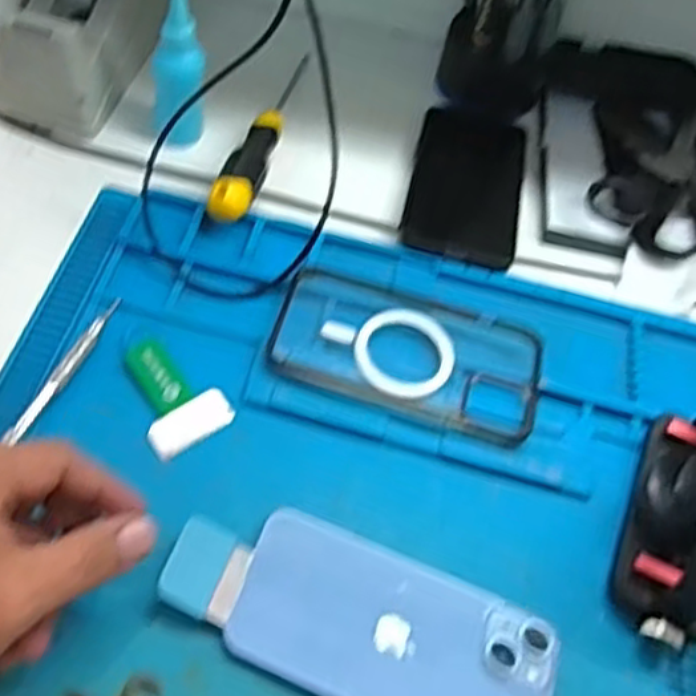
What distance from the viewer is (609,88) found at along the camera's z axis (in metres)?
0.69

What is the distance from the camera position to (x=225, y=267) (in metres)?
0.54

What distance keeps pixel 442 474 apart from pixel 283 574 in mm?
102

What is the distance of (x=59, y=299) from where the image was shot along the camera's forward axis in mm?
509

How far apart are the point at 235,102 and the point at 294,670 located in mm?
391

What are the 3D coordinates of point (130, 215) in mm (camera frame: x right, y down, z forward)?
(-143, -86, 549)

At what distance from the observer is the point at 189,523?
43.8cm

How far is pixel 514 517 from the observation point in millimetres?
479

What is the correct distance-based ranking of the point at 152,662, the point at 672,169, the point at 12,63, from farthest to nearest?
the point at 672,169 > the point at 12,63 > the point at 152,662

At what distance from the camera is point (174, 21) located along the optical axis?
52.1 centimetres

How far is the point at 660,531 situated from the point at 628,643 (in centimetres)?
5.4

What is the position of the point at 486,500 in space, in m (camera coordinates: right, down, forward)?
(0.070, 0.076, 0.482)

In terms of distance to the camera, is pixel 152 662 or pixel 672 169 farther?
pixel 672 169

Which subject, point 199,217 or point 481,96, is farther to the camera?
point 481,96

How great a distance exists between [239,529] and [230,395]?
0.256ft

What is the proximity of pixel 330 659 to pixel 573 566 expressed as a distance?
13.3cm

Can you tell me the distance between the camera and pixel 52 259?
0.52 meters

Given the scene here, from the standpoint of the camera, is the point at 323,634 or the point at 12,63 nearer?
the point at 323,634

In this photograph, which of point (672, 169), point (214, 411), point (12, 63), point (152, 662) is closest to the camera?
point (152, 662)

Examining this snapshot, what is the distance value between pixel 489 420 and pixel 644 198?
0.688ft

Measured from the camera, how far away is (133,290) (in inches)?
20.41

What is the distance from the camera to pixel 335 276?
546mm

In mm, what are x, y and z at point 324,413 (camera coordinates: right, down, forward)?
(-14, 34, 493)
